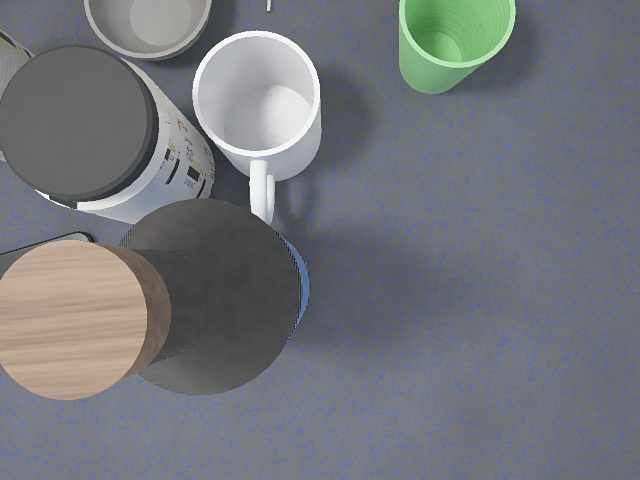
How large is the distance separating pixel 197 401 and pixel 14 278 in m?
0.315

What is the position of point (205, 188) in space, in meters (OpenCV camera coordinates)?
(-0.077, -0.035, 0.390)

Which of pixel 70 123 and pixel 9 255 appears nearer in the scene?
pixel 70 123

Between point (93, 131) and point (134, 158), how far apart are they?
23 mm

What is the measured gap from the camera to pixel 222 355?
18.9 cm

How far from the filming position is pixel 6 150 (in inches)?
10.66

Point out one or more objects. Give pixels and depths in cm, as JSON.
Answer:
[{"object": "jar", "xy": [100, 136], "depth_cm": 27.1}, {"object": "mug", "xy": [260, 109], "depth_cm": 41.3}]

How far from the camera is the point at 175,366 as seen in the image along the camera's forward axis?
0.600 feet

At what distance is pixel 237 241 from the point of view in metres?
0.200

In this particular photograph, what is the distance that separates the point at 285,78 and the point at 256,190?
101 millimetres

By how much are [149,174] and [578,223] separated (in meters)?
0.294

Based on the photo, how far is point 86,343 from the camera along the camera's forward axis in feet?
0.358

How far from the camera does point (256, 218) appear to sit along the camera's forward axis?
22.4 cm

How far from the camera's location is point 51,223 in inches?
16.31

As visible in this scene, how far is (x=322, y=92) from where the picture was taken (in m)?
0.418

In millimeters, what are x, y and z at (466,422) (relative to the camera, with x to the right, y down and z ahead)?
(102, 127, 403)

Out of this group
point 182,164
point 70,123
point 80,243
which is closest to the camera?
point 80,243

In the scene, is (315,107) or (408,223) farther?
(408,223)
